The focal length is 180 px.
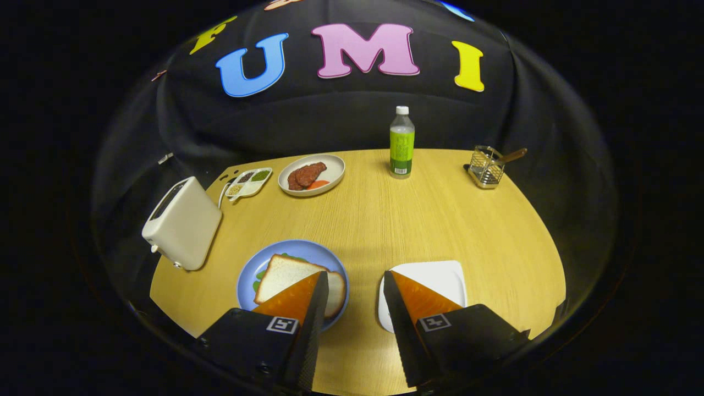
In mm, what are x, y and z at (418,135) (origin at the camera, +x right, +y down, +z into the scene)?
(247, -323, 648)

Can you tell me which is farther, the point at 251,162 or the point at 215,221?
the point at 251,162

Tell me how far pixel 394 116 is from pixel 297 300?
690 millimetres

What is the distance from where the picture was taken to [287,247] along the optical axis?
0.311 m

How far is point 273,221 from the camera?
40.3 cm

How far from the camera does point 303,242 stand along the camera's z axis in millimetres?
312

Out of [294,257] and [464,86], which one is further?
[464,86]

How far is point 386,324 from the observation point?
203 millimetres

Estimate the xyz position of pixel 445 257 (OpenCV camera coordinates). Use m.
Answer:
(0.157, 0.107, 0.283)

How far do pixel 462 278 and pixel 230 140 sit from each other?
3.270 ft

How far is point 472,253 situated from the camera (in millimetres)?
274

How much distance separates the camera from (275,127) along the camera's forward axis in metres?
0.615

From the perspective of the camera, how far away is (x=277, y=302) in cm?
9.1

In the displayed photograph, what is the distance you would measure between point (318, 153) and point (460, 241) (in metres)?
0.641

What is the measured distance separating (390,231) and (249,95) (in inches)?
29.74

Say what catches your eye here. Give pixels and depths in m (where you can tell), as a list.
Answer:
- blue plate (308, 250): 0.311 m
- small divided condiment dish (248, 183): 0.537 m
- white toaster (182, 222)
- wooden table (396, 220): 0.369 m
- white tray (440, 275): 0.254 m
- utensil (488, 165): 0.371 m

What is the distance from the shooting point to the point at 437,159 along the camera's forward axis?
1.800 feet

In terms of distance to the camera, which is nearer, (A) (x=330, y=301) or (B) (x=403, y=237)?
(A) (x=330, y=301)
